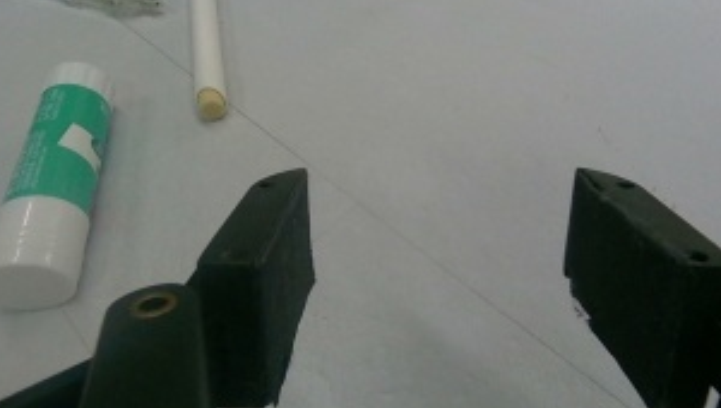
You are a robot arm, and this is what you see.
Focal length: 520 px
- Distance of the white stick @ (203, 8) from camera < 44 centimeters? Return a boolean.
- True
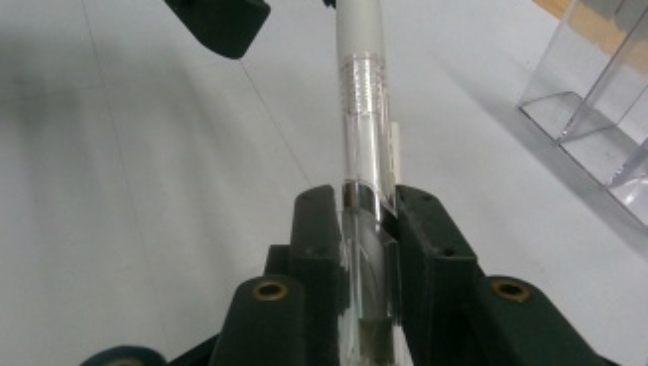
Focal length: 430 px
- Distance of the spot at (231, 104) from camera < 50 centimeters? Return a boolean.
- True
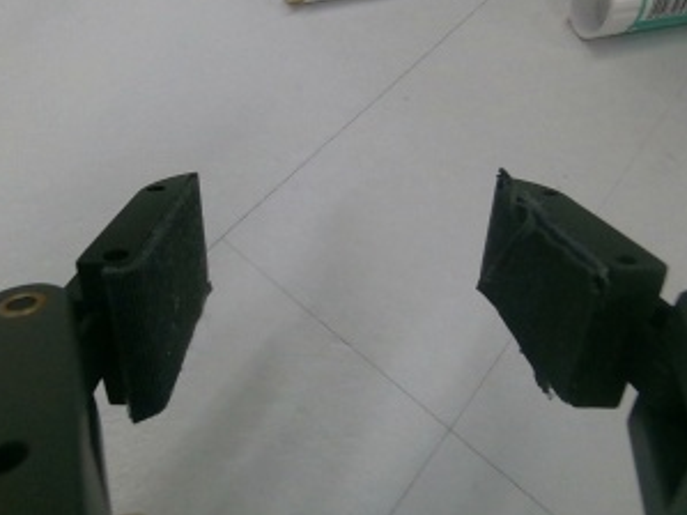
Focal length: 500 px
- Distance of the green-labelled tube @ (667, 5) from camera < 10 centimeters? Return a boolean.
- False
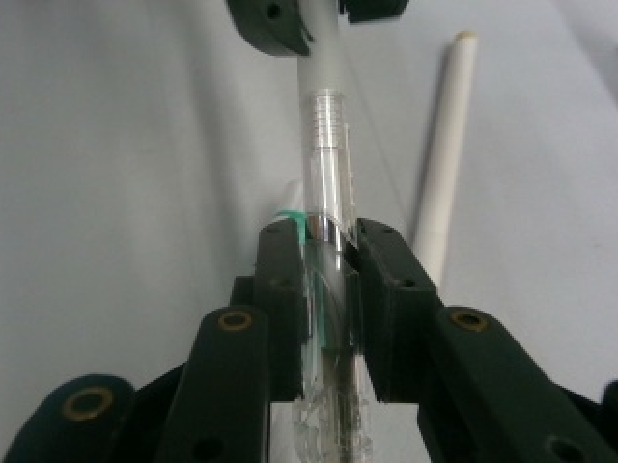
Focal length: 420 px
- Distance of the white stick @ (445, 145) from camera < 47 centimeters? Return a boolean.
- True
